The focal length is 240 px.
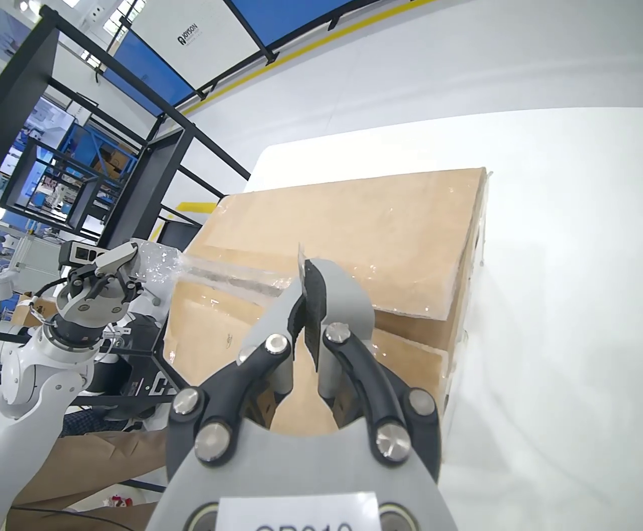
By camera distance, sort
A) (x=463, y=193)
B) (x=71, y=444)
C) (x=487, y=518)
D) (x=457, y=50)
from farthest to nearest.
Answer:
1. (x=457, y=50)
2. (x=71, y=444)
3. (x=487, y=518)
4. (x=463, y=193)

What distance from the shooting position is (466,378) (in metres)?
0.256

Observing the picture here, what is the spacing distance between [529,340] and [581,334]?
1.76 inches

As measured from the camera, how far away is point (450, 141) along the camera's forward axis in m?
0.361

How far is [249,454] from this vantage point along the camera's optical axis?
0.054 metres

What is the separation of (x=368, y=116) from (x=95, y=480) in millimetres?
1798

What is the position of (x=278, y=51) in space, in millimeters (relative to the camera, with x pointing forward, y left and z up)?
(2386, 391, 2206)

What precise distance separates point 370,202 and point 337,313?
5.23 inches

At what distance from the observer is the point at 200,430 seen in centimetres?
5.9

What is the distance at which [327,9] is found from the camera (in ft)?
6.145

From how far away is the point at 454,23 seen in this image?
4.232 ft

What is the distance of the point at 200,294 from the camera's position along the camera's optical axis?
0.271m

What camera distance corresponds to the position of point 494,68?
106.1 centimetres

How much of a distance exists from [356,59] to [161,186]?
1.793 meters

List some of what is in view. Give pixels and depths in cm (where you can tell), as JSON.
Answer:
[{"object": "brown cardboard box", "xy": [351, 236], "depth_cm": 18.9}, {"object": "crinkled strand", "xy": [157, 261]}]

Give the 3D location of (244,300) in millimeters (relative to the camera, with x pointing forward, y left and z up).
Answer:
(224, 66, -34)

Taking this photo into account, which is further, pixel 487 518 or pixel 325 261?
pixel 487 518

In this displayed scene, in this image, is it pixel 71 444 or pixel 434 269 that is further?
pixel 71 444
